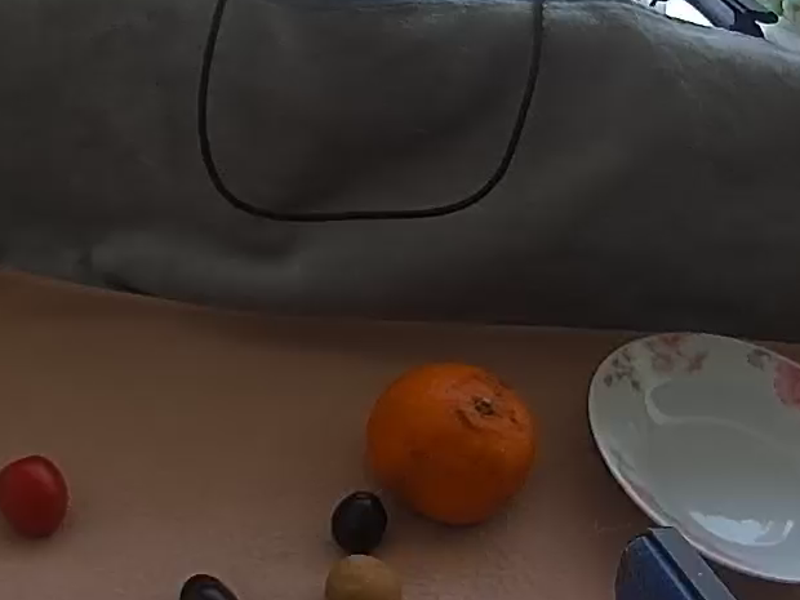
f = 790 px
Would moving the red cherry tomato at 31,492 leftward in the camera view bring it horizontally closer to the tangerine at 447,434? No
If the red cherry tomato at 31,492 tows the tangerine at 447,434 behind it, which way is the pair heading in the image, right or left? Left
